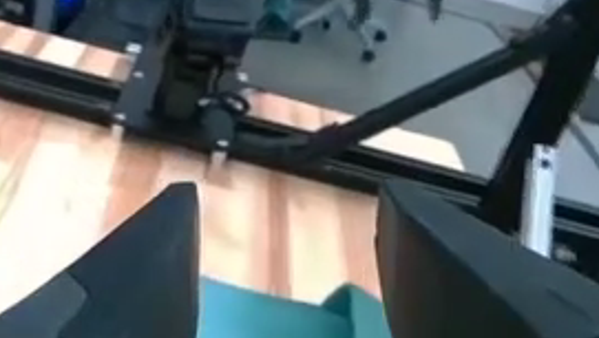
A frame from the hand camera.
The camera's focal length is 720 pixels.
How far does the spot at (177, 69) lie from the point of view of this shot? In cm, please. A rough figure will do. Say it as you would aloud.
Seventy-two centimetres.
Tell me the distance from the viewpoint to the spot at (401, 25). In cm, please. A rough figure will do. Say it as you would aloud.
Four hundred twenty-three centimetres.
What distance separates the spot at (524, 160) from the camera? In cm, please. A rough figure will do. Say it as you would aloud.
Seventy-eight centimetres.
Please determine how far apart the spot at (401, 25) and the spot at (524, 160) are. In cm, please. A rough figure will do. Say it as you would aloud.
Three hundred fifty-seven centimetres.
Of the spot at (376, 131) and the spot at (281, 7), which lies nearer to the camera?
The spot at (376, 131).
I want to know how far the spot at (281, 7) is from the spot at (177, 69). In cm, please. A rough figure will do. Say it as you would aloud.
Two hundred ninety-four centimetres.
